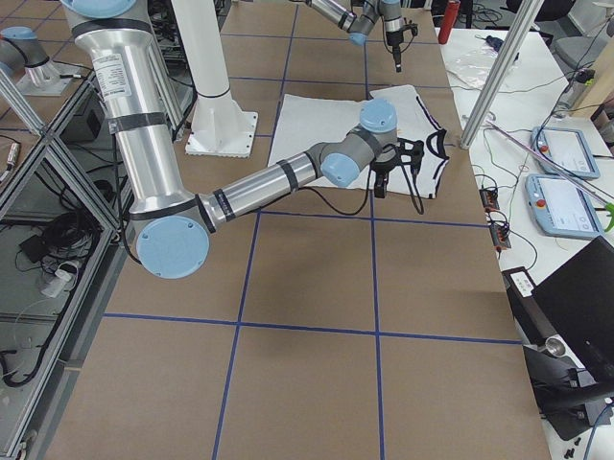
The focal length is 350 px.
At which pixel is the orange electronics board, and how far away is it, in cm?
(490, 200), 138.0 cm
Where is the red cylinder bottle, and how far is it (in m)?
(451, 14), 1.975 m
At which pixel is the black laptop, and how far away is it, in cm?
(576, 299), 87.8 cm
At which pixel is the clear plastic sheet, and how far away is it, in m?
(473, 69), 1.958 m
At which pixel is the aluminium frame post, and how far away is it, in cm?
(529, 15), 101.2 cm
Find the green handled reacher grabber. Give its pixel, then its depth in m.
(610, 206), 1.289 m
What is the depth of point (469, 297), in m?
1.070
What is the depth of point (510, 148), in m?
1.599
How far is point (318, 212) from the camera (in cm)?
125.9
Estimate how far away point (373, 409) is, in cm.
89.6
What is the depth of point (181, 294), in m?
1.075
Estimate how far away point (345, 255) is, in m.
1.152
